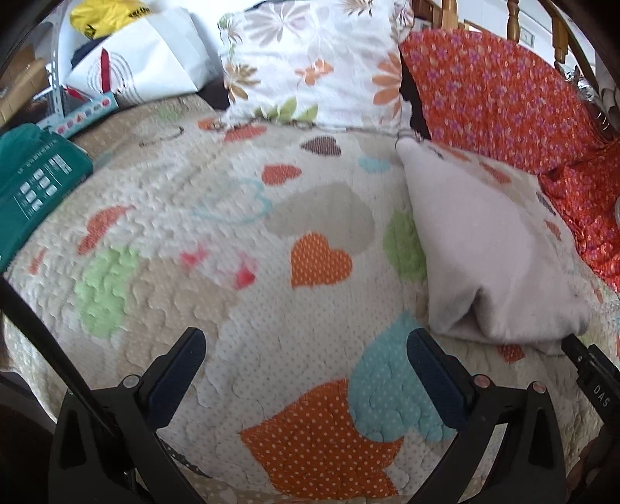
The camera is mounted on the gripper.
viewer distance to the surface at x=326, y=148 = 366 millimetres.
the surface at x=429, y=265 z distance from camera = 160 millimetres.
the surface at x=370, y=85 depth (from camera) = 369 millimetres.
